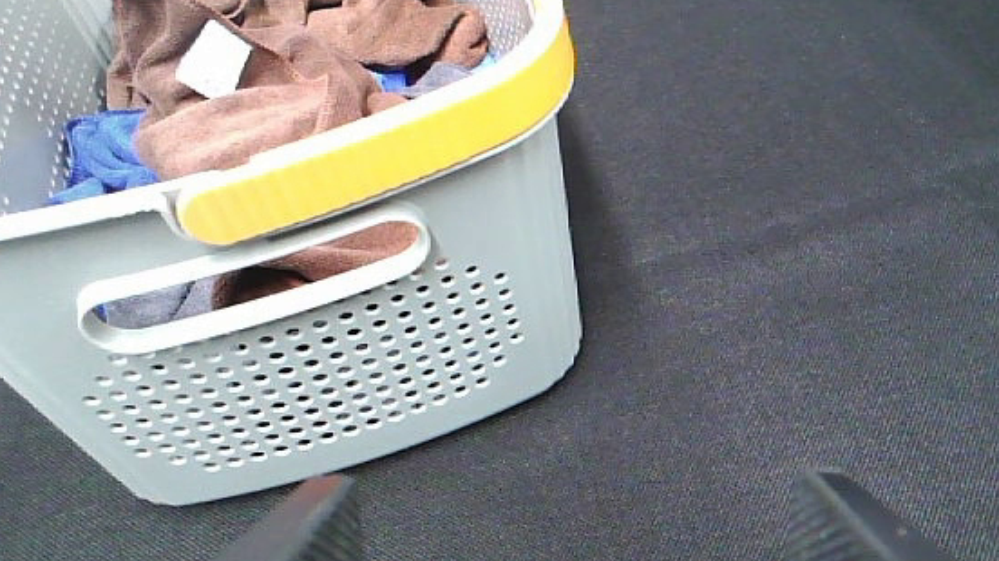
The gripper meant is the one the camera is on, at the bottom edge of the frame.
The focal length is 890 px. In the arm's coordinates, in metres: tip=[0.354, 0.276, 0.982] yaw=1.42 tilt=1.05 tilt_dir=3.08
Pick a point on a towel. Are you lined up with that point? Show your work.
Towel: pixel (303, 87)
Spot straight below the gripper: below the image
Error right in the image ≈ -0.153 m
Error up in the image ≈ 0.317 m
Image right, in the arm's axes = (cos(yaw), sin(yaw)) = (cos(1.42), sin(1.42)) = (0.150, 0.989)
Image up, in the arm's axes = (-sin(yaw), cos(yaw)) = (-0.989, 0.150)
Move = error right × image right + error up × image up = -0.153 × (0.150, 0.989) + 0.317 × (-0.989, 0.150) = (-0.336, -0.104) m
Target = tip + move = (0.354, 0.276) + (-0.336, -0.104) = (0.018, 0.172) m
Length of the move = √((-0.336)² + (-0.104)²) = 0.352 m
Lined up (within 0.02 m)? 0.352 ≥ 0.02, so no
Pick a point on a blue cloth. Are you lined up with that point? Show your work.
Blue cloth: pixel (96, 152)
Spot straight below the gripper: below the image
Error right in the image ≈ -0.273 m
Error up in the image ≈ 0.312 m
Image right, in the arm's axes = (cos(yaw), sin(yaw)) = (cos(1.42), sin(1.42)) = (0.150, 0.989)
Image up, in the arm's axes = (-sin(yaw), cos(yaw)) = (-0.989, 0.150)
Move = error right × image right + error up × image up = -0.273 × (0.150, 0.989) + 0.312 × (-0.989, 0.150) = (-0.350, -0.223) m
Target = tip + move = (0.354, 0.276) + (-0.350, -0.223) = (0.004, 0.053) m
Length of the move = √((-0.350)² + (-0.223)²) = 0.415 m
Lined up (within 0.02 m)? 0.415 ≥ 0.02, so no
